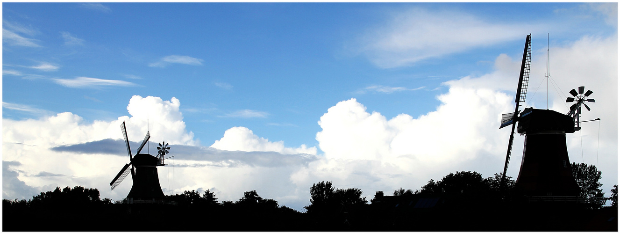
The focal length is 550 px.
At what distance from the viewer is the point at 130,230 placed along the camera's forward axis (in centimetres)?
4894

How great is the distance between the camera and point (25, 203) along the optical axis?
74.9 metres

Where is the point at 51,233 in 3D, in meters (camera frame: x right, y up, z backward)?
(-17.75, -7.98, -37.69)

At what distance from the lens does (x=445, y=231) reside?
50312mm

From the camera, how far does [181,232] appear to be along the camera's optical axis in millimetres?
42156

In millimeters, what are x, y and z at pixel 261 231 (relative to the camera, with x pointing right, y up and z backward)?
(-4468, -10607, -50938)

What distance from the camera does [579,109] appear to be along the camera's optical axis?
6425cm

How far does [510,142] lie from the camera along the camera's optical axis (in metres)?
67.4

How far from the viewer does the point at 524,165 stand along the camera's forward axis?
214ft

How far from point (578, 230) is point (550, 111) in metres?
16.1

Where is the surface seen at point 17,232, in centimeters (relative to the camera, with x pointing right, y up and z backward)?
(-2286, -900, -4288)

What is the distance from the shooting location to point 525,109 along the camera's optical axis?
6619cm

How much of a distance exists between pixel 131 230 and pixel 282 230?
1360 centimetres

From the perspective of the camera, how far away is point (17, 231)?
45406 millimetres
